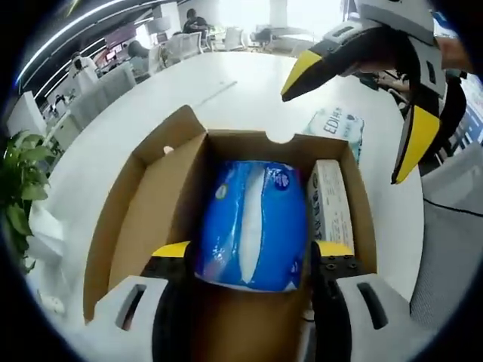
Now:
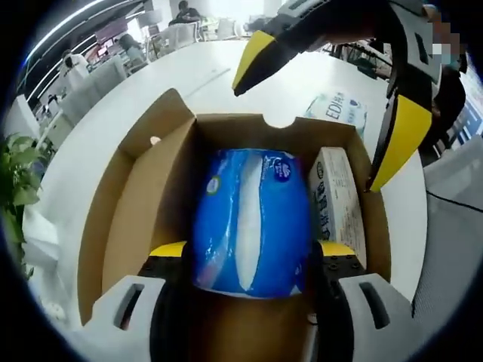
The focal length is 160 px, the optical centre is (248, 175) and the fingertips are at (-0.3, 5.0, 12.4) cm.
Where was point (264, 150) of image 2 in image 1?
[267, 162]
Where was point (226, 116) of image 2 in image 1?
[234, 132]
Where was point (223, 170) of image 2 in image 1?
[231, 178]
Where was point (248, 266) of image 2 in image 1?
[249, 263]
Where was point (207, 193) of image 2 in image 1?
[216, 198]
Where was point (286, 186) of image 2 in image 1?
[285, 194]
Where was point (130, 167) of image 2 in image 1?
[142, 172]
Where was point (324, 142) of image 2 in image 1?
[320, 156]
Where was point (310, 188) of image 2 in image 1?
[308, 196]
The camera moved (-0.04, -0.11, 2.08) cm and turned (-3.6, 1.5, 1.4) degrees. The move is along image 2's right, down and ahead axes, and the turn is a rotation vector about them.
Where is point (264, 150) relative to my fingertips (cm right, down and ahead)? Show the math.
Same point in image 1: (267, 162)
Lens distortion: small
Corrected for the turn = (267, 162) rotated by (3.6, -1.5, -1.4) degrees = (262, 151)
Disparity in x = 262 - 264 = -2 px, too small to triangulate
Depth by eye ≈ 14.8 cm
Right of the camera = (x - centre x) * depth / focal length = (264 - 248) * 14.8 / 160 = 1.5 cm
Down from the camera = (y - centre y) * depth / focal length = (150 - 175) * 14.8 / 160 = -2.3 cm
From the fingertips = (right, down, depth) - fingertips = (1.5, -2.3, 14.8) - (-0.3, 5.0, 12.4) = (1.8, -7.3, 2.4) cm
Between the fingers? no
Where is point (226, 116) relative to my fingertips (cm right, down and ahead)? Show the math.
Same point in image 1: (234, 132)
Lens distortion: small
Corrected for the turn = (234, 132) rotated by (3.6, -1.5, -1.4) degrees = (228, 121)
Disparity in y = 121 - 116 = 5 px, too small to triangulate
Depth by eye ≈ 13.1 cm
Right of the camera ≈ -1.9 cm
Down from the camera ≈ -5.1 cm
From the fingertips = (right, down, depth) - fingertips = (-1.9, -5.1, 13.1) - (-0.3, 5.0, 12.4) = (-1.6, -10.1, 0.7) cm
Between the fingers? no
